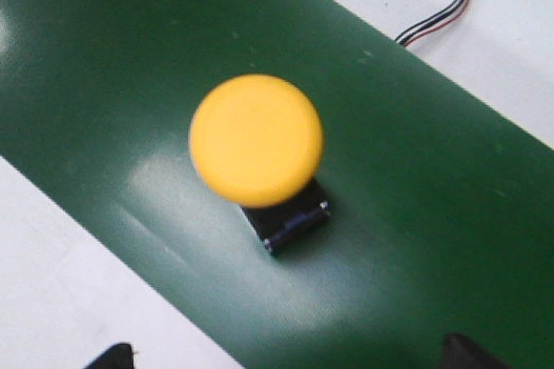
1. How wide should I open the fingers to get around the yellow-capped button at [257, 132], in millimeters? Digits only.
31
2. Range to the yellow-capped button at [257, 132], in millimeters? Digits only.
116
